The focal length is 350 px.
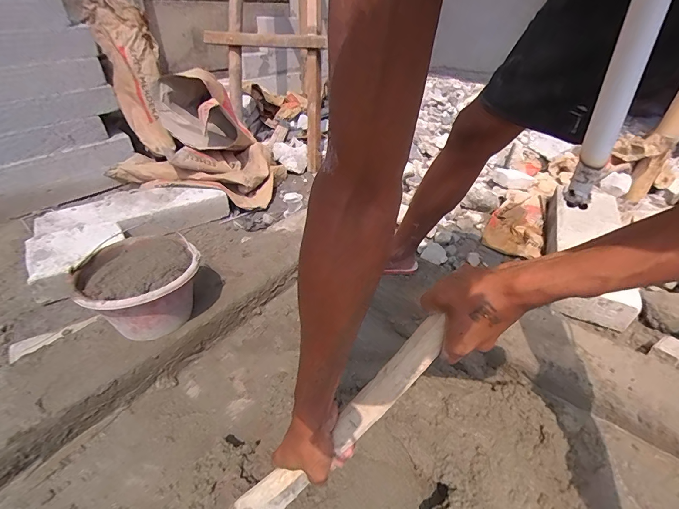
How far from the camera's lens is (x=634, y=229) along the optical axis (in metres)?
0.244

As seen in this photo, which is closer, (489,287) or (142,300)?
(489,287)

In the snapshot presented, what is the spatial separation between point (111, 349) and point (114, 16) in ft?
4.510

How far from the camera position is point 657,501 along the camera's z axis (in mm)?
583

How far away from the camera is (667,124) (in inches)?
51.13

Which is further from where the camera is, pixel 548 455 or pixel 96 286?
pixel 96 286

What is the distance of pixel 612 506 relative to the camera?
0.593 m

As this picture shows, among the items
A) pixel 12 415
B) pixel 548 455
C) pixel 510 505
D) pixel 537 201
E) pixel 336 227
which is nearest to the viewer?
pixel 336 227

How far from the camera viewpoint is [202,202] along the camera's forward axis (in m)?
1.322

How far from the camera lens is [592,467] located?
0.643 m

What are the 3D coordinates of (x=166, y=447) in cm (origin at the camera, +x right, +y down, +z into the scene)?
(-35.2, 39.4, 73.1)

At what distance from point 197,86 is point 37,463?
1392mm

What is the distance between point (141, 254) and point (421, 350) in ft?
2.302

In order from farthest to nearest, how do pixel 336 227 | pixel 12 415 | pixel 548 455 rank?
pixel 12 415
pixel 548 455
pixel 336 227

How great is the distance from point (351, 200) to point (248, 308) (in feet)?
2.528

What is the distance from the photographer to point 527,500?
52.7cm

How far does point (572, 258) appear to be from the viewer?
25.5cm

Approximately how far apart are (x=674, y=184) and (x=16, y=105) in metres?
2.546

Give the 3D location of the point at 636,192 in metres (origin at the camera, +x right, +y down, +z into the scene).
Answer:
(1.257, -0.263, 1.406)

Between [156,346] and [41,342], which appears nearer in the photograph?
[156,346]

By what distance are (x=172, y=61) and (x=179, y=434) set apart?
2161mm

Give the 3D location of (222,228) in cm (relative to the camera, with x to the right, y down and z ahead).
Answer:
(-43.5, -9.6, 133.8)

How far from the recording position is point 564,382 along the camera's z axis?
28.19 inches
